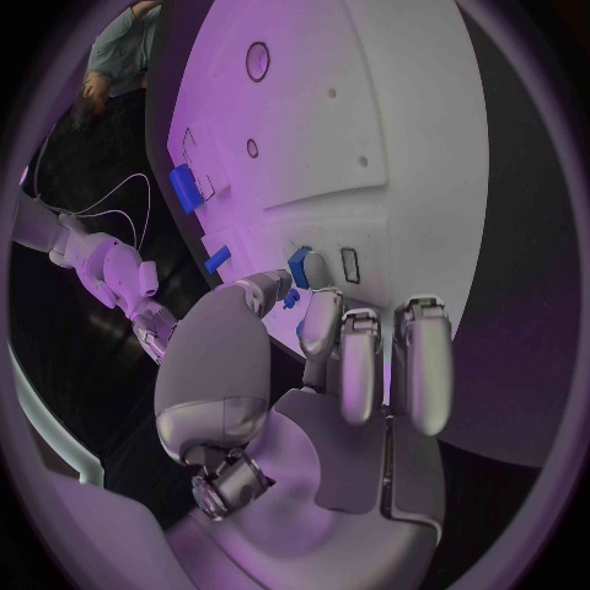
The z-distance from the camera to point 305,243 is 129 mm.
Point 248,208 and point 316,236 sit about 87 mm from each other.
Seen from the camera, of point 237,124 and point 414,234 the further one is point 237,124.
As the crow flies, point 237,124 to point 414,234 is 142 mm.
